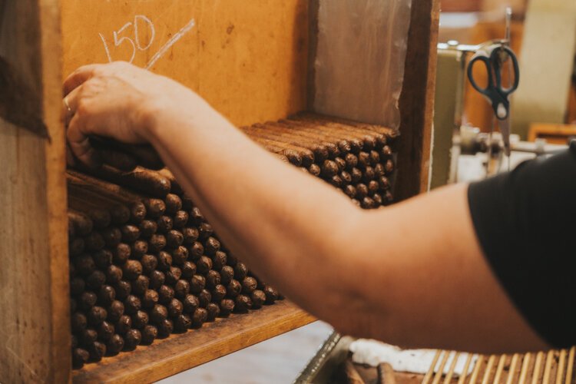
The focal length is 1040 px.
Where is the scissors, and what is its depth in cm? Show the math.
Pixel: (495, 84)
Endpoints: (491, 45), (508, 156)
Size in the image = √((508 − 491)² + (156 − 45)²) = 112 px
Physical size ≈ 17.0 cm
Depth = focal length × physical size ÷ size in the image = 1040 × 17.0 ÷ 112 = 157.9 cm
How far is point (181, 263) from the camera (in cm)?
114.4
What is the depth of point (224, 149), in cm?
90.2
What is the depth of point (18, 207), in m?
0.992
